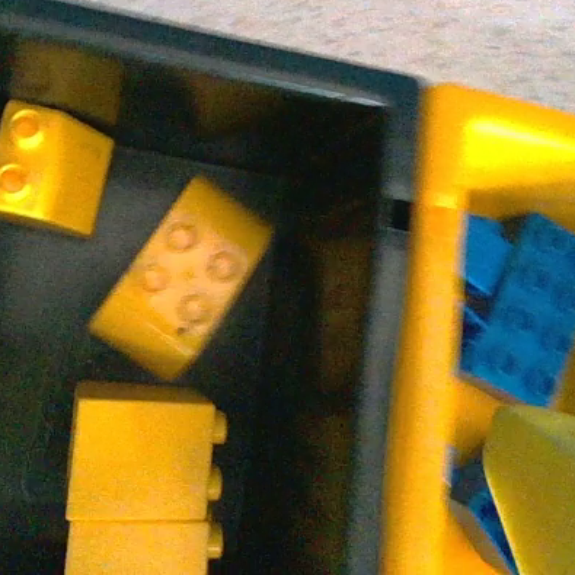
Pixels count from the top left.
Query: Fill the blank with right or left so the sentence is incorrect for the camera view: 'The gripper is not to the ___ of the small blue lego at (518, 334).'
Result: Left
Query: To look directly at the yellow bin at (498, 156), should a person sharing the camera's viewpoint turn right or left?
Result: Right
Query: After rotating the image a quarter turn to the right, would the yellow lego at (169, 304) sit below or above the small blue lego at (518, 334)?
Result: Above
